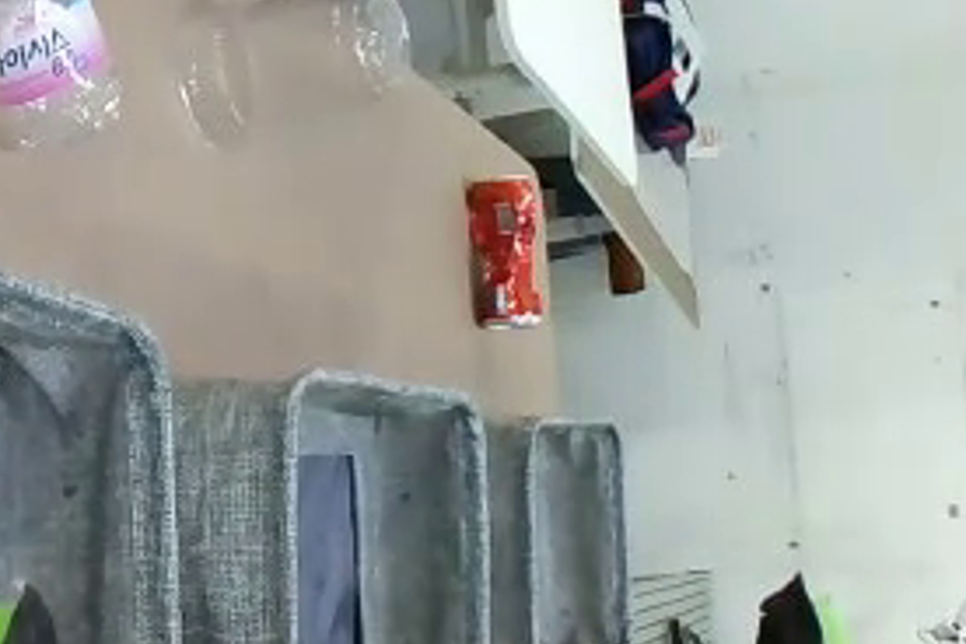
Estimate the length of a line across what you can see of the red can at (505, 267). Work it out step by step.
Physical size ≈ 12.5 cm
Edge pixels: (503, 180), (508, 327)
Size in the image = √((508 − 503)² + (327 − 180)²) = 147 px
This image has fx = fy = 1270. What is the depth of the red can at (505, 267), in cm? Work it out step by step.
Distance from the camera = focal length × physical size / size in the image = 1270 × 12.5 / 147 = 108.0 cm
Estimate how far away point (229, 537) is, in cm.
52.9
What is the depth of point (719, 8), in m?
3.14
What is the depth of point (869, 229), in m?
3.48
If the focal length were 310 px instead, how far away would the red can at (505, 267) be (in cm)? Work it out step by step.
Distance from the camera = focal length × physical size / size in the image = 310 × 12.5 / 147 = 26.4 cm
